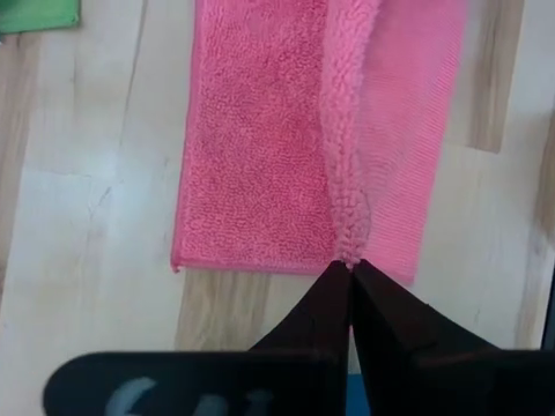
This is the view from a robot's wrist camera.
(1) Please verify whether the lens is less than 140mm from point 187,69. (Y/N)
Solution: N
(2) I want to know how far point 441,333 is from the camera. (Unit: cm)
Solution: about 6.0cm
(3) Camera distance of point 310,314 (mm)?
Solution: about 70mm
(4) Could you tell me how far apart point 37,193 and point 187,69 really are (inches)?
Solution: about 3.9in
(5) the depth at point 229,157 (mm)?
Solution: about 204mm
